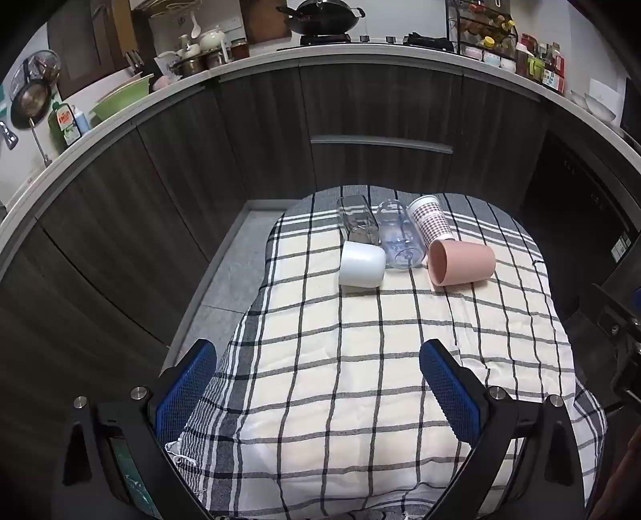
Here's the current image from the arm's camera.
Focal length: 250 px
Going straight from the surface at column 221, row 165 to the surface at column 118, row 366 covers 0.885 m.
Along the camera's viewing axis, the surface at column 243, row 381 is 0.309 m out.
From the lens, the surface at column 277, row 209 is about 1.266 m away.
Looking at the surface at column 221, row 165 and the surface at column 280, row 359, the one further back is the surface at column 221, row 165.
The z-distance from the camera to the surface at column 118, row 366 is 0.518 m.
